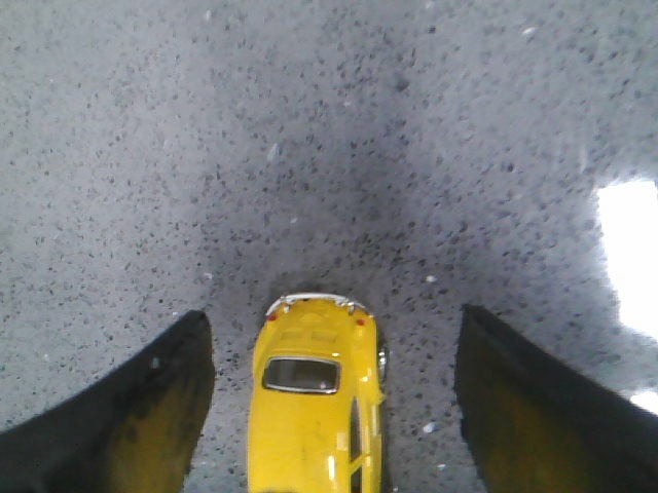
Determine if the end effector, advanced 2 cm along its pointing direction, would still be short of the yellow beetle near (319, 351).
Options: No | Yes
Yes
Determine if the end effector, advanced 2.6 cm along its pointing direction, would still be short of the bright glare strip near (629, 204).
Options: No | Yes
Yes
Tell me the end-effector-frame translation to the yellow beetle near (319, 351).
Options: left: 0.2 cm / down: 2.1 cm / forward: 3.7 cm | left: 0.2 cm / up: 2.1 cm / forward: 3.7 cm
left: 0.2 cm / down: 2.1 cm / forward: 3.7 cm
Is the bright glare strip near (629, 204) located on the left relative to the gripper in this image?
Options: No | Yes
No
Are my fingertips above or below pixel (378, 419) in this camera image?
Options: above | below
above
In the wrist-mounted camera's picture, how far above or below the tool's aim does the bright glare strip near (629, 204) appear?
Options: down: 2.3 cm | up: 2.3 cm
up: 2.3 cm
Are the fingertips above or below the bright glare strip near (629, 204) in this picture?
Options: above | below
below
